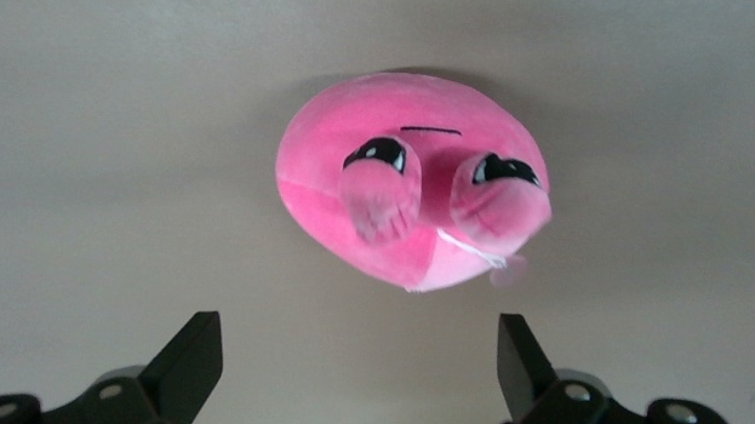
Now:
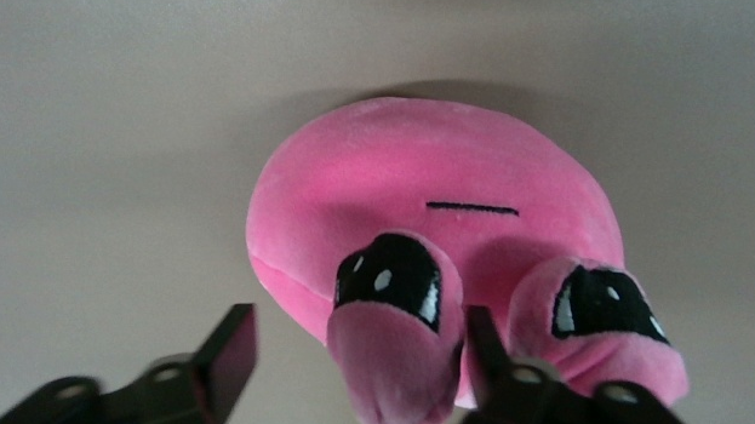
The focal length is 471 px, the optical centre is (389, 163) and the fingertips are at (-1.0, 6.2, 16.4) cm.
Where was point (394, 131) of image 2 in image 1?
[380, 86]
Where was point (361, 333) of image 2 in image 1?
[358, 174]
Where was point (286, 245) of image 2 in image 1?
[307, 165]
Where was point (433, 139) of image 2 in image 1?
[405, 91]
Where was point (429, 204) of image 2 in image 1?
[402, 127]
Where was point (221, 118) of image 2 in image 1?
[252, 97]
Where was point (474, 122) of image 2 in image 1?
[435, 84]
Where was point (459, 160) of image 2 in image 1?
[423, 102]
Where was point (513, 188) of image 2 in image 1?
[458, 119]
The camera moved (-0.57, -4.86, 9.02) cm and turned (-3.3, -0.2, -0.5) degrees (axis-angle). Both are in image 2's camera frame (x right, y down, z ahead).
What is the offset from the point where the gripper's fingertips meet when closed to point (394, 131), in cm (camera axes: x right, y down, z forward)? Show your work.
Same point in image 1: (380, 86)
Lens distortion: small
With the camera's turn undone = (380, 86) rotated by (3.3, 0.2, 0.5) degrees = (382, 58)
Disparity in y = 58 − 131 = -73 px
Pixels from centre = 58 − 163 = -105 px
Depth = (focal length × move down − pixels from centre × move ahead) / disparity = (471 × (-4.86) − (-105) × 9.02) / (-73) = (-2289.06 − (-947.1)) / (-73) = -1341.96 / (-73) = 18.4 cm
Right of the camera = (x − centre x) × depth / focal length = (394 − 389) × 18.4 / 471 = 0.2 cm
Down from the camera = (y − centre y) × depth / focal length = (131 − 163) × 18.4 / 471 = -1.3 cm
From the fingertips = (right, down, depth) − fingertips = (0.2, -1.3, 18.4) − (-1.0, 6.2, 16.4) = (1.2, -7.5, 2.0) cm
Is that point where the fingertips would close? no
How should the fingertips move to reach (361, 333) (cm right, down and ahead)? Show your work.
Same point in image 1: (358, 174)
Lens distortion: small
With the camera's turn undone = (358, 174) rotated by (3.3, 0.2, 0.5) degrees = (360, 147)
Disparity in y = 147 − 333 = -186 px
Pixels from centre = 147 − 163 = -16 px
Depth = (focal length × move down − pixels from centre × move ahead) / disparity = (471 × (-4.86) − (-16) × 9.02) / (-186) = (-2289.06 − (-144.32)) / (-186) = -2144.74 / (-186) = 11.5 cm
Right of the camera = (x − centre x) × depth / focal length = (361 − 389) × 11.5 / 471 = -0.7 cm
Down from the camera = (y − centre y) × depth / focal length = (333 − 163) × 11.5 / 471 = 4.2 cm
From the fingertips = (right, down, depth) − fingertips = (-0.7, 4.2, 11.5) − (-1.0, 6.2, 16.4) = (0.3, -2.0, -4.9) cm
Is that point where the fingertips would close? no
